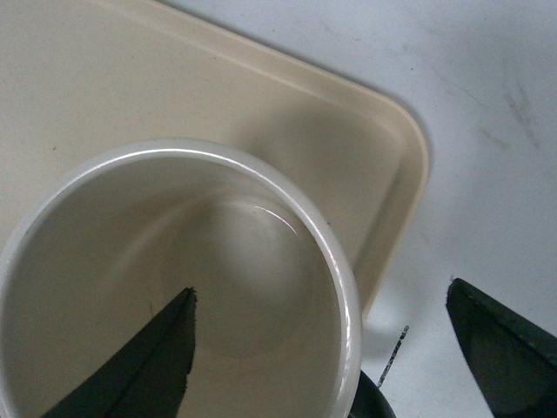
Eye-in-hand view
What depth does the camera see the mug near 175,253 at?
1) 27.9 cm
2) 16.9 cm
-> 2
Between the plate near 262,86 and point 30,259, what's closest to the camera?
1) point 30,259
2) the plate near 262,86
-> 1
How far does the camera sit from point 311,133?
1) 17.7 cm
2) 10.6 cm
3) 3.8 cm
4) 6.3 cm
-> 1
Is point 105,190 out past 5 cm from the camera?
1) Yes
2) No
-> 1
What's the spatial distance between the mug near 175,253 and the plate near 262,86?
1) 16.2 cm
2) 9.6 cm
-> 2
